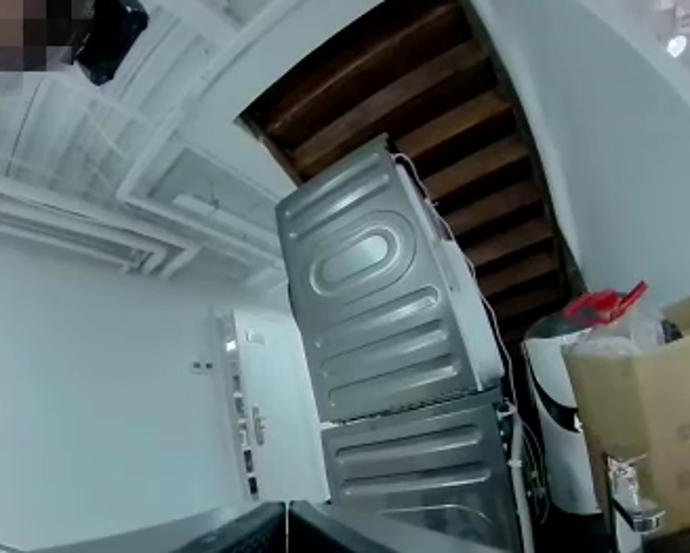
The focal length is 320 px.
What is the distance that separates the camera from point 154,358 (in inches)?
77.94

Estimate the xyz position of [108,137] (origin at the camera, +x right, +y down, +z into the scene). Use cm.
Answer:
(-128.2, -85.8, 150.1)

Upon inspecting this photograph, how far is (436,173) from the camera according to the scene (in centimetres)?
191.6

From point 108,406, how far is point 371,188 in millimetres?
1959

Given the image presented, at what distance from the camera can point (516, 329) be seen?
2.48 metres

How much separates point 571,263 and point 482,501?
2.17m

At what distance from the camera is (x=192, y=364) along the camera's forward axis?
221.5 cm

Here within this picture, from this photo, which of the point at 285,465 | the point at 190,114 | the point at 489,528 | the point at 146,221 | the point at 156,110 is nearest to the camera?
the point at 489,528

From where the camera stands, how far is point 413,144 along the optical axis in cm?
178.5

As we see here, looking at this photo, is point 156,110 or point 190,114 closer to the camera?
point 190,114

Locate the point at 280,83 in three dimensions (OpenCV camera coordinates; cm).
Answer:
(-32.4, -110.1, 170.8)

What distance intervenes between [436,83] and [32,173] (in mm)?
2355

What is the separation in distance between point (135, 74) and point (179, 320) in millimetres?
1739

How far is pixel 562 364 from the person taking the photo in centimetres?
113.8

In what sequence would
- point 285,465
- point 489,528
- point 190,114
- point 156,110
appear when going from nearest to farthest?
point 489,528 → point 190,114 → point 156,110 → point 285,465

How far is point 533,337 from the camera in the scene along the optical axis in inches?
54.39

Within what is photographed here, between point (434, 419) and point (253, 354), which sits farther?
point (253, 354)

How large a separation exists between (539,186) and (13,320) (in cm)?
323.5

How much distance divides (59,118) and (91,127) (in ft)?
0.60

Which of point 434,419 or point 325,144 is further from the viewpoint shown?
point 325,144

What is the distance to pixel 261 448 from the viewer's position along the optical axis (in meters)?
2.23

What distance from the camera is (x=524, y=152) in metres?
1.71

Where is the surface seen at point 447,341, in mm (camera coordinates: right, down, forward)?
(263, 159, 797)
